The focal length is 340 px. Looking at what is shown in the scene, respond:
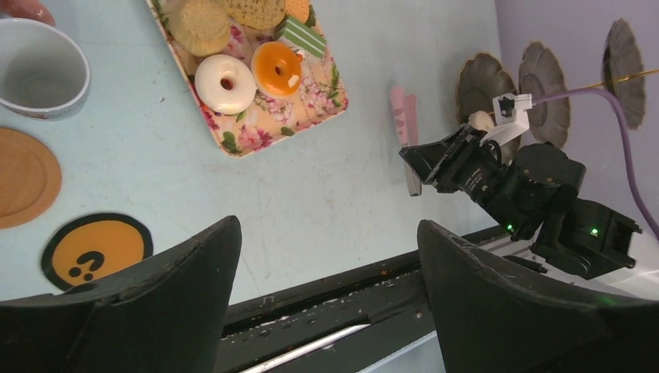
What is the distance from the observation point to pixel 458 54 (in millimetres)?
698

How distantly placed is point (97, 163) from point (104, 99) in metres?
0.066

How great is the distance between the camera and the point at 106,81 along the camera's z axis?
343 mm

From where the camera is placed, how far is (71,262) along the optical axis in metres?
0.317

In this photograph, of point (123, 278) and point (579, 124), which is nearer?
point (123, 278)

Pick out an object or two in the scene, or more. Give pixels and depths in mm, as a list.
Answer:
- orange round coaster (97,247): 329 mm

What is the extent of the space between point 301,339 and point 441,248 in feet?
1.287

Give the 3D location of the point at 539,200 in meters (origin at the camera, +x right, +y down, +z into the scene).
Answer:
(0.226, 0.014, 0.361)

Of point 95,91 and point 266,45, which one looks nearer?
point 95,91

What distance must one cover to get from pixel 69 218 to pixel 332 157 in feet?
1.053

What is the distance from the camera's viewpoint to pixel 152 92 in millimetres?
366

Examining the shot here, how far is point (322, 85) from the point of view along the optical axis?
494 mm

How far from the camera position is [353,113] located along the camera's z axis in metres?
0.528

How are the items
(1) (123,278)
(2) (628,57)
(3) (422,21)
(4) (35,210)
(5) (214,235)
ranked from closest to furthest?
(1) (123,278) → (5) (214,235) → (4) (35,210) → (2) (628,57) → (3) (422,21)

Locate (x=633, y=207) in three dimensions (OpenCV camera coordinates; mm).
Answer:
(610, 40, 669)

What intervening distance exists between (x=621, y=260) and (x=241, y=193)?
431mm

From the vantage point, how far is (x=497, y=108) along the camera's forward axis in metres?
0.431

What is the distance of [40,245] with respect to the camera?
30.6 cm
